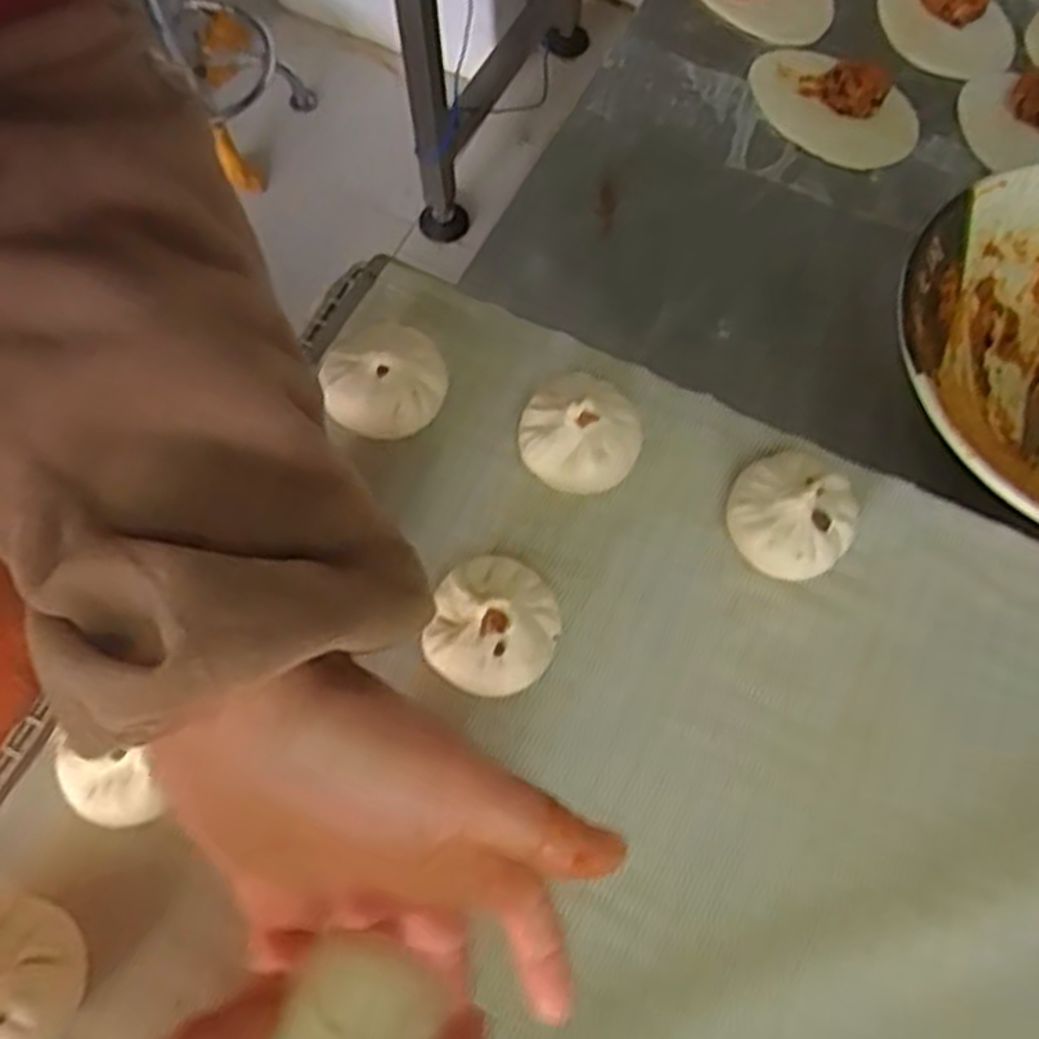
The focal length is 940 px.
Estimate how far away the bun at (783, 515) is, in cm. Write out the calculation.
Endpoints: (723, 515), (858, 515)
True size ~ 6.0 cm
Size in pixels = 858 - 723 = 135 px
Depth = focal length * true size / size in pixels = 940 * 6.0 / 135 = 41.8 cm
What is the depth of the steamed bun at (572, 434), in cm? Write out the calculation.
Endpoints: (517, 434), (643, 434)
True size ~ 5.8 cm
Size in pixels = 643 - 517 = 126 px
Depth = focal length * true size / size in pixels = 940 * 5.8 / 126 = 43.3 cm
